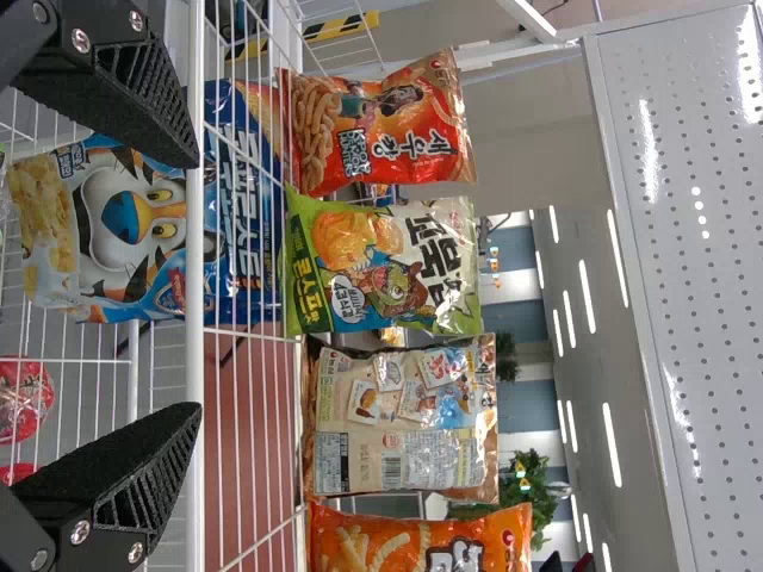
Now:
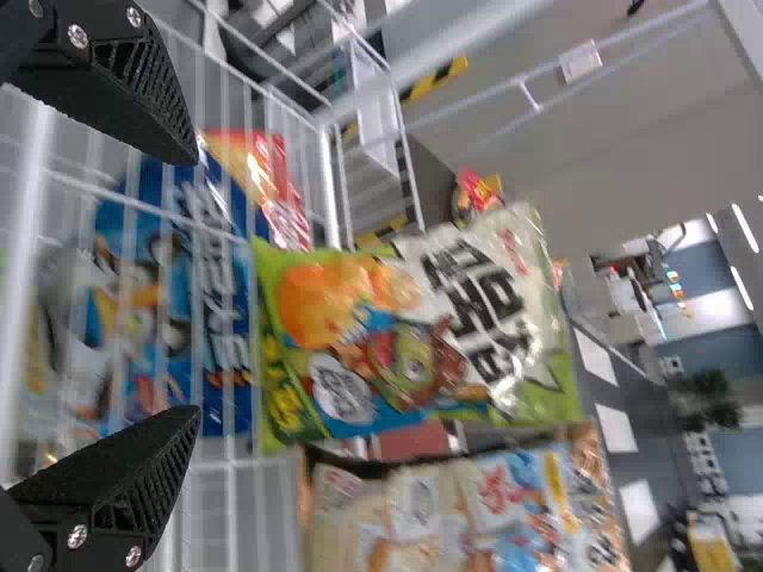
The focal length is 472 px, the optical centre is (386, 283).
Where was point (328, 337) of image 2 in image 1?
[347, 265]
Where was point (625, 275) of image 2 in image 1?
hidden
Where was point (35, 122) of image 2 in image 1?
[198, 81]
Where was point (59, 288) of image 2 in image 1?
[94, 187]
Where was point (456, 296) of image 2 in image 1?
[425, 250]
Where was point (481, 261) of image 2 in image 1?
[440, 231]
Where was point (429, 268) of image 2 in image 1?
[411, 229]
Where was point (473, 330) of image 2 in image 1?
[433, 274]
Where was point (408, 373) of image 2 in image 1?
[393, 294]
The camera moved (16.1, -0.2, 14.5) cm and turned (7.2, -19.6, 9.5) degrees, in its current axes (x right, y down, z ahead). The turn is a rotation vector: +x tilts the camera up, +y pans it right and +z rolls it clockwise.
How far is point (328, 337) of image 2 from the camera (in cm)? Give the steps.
Match in image 1: (347, 265)
Lens distortion: small
Corrected for the turn = (347, 265) rotated by (-7.2, 19.6, -9.5) degrees = (514, 318)
Parallax in x = 514 - 328 = 186 px
Pixels from centre = 514 - 386 = 128 px
Depth = (focal length * move right - pixels from centre * move ahead) / parallax = (472 * 16.1 - 128 * 14.5) / 186 = (7599.2 - 1856) / 186 = 5743.2 / 186 = 30.9 cm
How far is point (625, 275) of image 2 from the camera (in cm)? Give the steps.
Match in image 1: hidden, so can't triangulate
Depth ~ 692.0 cm
